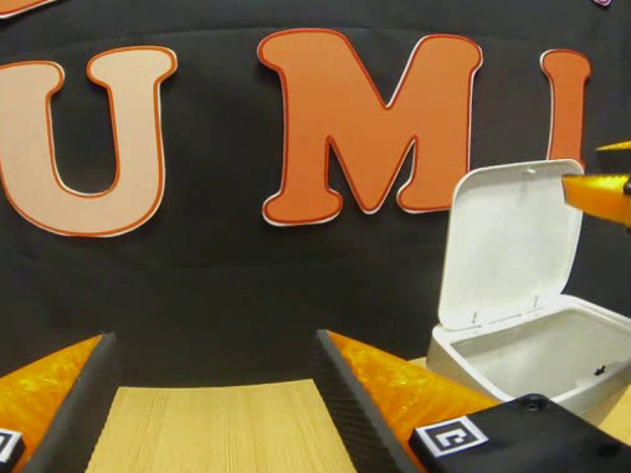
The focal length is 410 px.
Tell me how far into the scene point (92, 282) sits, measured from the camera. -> From the lens, point (92, 282) is about 0.596 m away.
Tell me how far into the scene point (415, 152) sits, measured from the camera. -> From the lens, point (415, 152) is about 0.624 m away.
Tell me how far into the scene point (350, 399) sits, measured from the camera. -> From the lens, point (350, 399) is about 0.114 m away.
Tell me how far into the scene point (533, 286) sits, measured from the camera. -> From the lens, point (533, 286) is about 0.459 m away.
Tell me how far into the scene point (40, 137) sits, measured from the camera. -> From the lens, point (40, 137) is about 0.483 m away.
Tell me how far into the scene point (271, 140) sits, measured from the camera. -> From the lens, point (271, 140) is about 0.569 m away.
